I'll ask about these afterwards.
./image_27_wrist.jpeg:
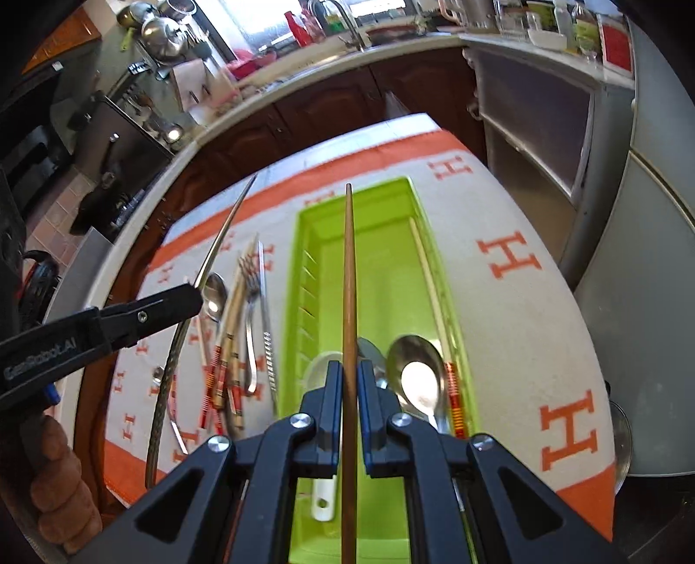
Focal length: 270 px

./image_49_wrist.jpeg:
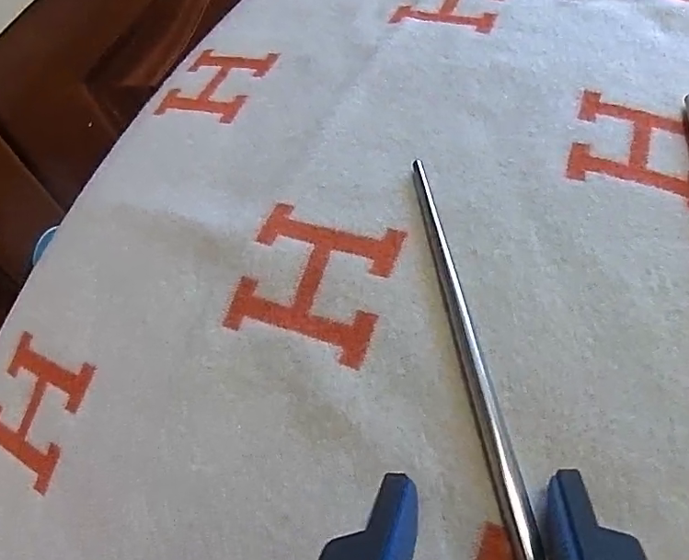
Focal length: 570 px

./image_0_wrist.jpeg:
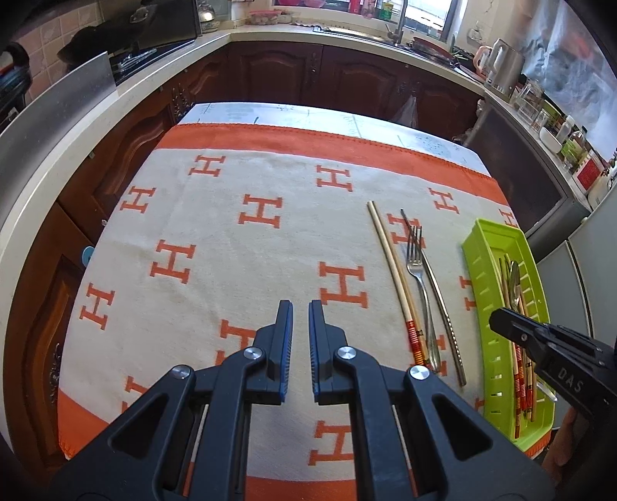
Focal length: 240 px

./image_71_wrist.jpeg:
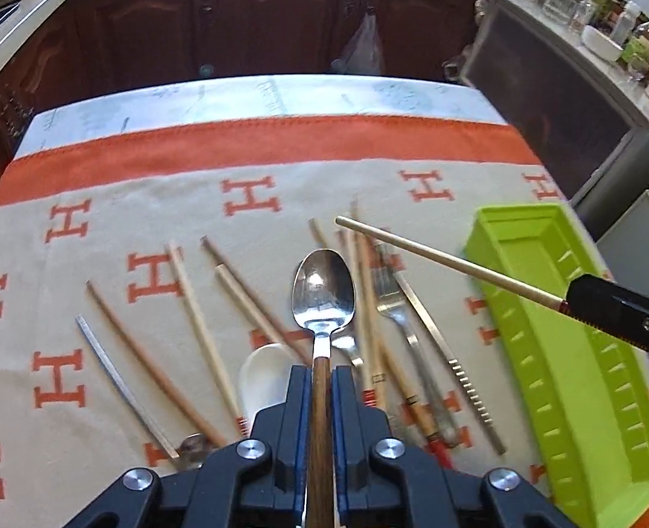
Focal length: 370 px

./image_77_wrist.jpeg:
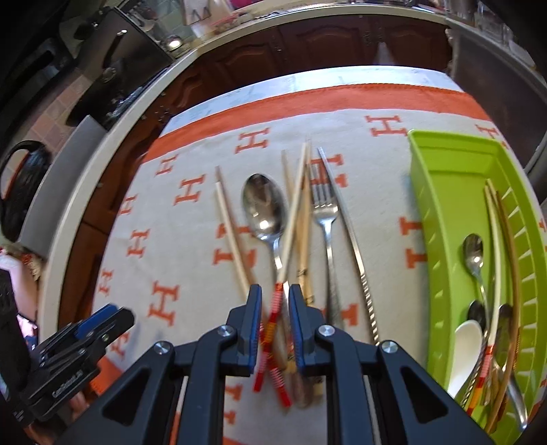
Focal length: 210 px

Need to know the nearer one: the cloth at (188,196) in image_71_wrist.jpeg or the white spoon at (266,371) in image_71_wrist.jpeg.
The white spoon

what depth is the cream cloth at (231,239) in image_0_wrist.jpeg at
23.9 centimetres

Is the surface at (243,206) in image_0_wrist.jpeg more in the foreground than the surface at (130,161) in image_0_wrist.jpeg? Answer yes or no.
Yes

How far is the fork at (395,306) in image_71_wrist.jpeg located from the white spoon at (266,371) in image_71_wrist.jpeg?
11.1 centimetres

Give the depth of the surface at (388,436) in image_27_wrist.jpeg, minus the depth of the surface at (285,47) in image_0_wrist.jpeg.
-57.3 centimetres

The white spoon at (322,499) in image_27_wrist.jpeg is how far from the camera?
14.1 centimetres

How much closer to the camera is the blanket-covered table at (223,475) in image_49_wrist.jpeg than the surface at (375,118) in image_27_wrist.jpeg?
66.9 centimetres

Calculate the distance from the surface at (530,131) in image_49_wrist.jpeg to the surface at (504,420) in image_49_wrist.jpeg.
9.8 centimetres

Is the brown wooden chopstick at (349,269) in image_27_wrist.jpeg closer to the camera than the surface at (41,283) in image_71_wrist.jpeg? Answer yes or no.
Yes

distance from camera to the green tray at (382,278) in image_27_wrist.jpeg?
23.2 centimetres

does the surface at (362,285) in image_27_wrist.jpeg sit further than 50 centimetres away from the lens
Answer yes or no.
No

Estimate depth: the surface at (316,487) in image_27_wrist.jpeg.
14.5 centimetres

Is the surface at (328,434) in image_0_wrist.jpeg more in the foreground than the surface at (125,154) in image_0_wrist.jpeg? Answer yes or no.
Yes

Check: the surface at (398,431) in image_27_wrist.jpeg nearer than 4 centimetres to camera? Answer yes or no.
No

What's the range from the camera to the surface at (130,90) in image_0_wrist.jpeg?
26.3 centimetres

